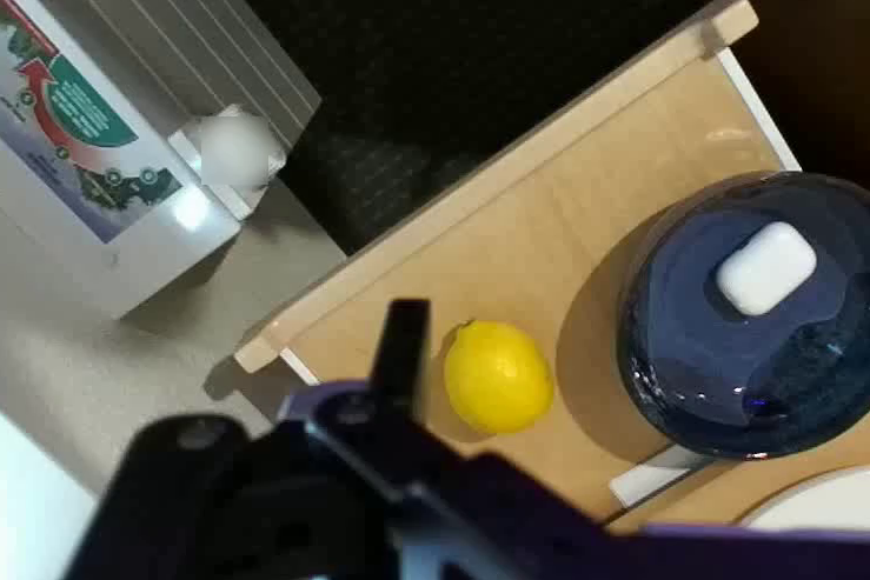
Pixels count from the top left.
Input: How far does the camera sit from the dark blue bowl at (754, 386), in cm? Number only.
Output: 57.4
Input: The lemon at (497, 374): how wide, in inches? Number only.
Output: 2.6
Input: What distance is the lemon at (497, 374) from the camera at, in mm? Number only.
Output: 536
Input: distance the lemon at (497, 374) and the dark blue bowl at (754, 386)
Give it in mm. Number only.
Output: 174
